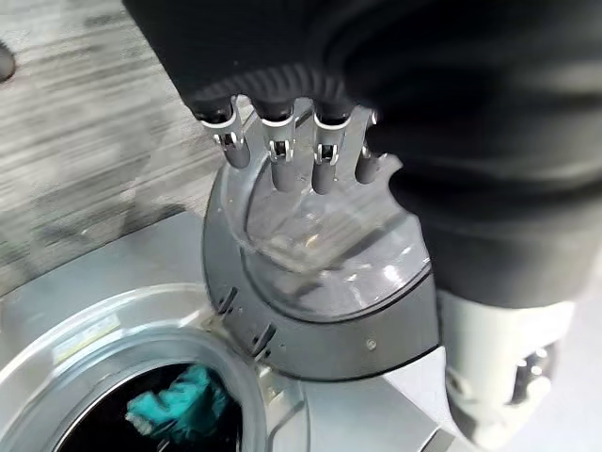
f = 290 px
[request] Let me know the depth of the surface at <72, 169>.
[reply] ~19.6 in.
[request] Estimate the distance from the camera to the surface at <20, 298>.
[reply] ~18.4 in.
[request] Straight-line distance, the surface at <156, 63> to the surface at <420, 432>?
[reply] ~26.5 in.
[request] The surface at <420, 432> vs the surface at <122, 259>, which is nearer the lens?
[reply] The surface at <420, 432>.
[request] Find the real distance, not the image one, between the surface at <122, 259> and the surface at <96, 152>.
[reply] ~7.6 in.
[request] Estimate, in the real 3D scene, the distance from the surface at <65, 150> to the surface at <20, 298>.
[reply] ~9.9 in.
[request] What's the camera's distance to the surface at <65, 150>?
[reply] ~19.0 in.
